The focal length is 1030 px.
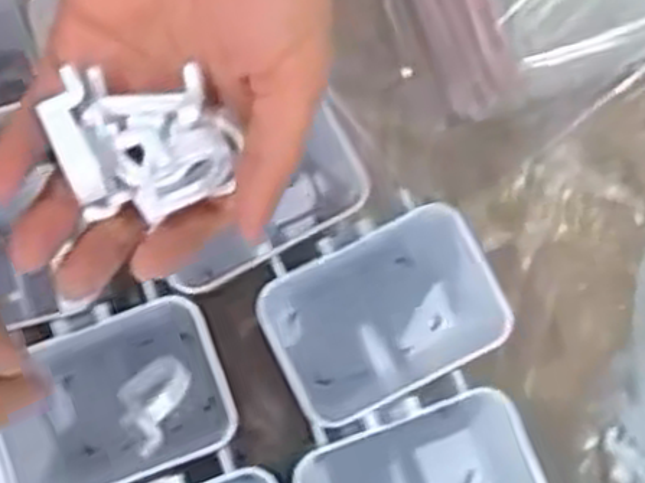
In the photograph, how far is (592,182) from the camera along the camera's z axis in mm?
517

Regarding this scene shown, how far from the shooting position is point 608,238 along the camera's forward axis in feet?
1.674

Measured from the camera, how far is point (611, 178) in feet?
1.697

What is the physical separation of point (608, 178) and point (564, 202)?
0.025 metres

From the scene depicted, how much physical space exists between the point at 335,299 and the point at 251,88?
0.232m

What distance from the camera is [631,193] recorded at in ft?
1.689

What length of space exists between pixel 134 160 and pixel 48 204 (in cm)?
3.0

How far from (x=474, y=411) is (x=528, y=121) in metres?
0.147

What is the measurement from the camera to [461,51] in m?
0.528

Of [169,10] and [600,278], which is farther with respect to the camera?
[600,278]

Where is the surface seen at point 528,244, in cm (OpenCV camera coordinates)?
(10.2, 0.1, 51.5)

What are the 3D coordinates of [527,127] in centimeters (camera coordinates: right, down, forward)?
(10.3, -5.8, 52.2)

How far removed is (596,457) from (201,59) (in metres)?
0.288

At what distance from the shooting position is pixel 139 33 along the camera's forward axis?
296mm

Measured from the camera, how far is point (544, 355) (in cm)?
50.7

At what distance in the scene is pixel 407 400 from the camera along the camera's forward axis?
413 mm

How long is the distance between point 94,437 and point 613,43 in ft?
1.078

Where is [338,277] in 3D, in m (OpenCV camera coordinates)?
(0.008, 0.017, 0.513)

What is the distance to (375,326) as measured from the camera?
0.510m
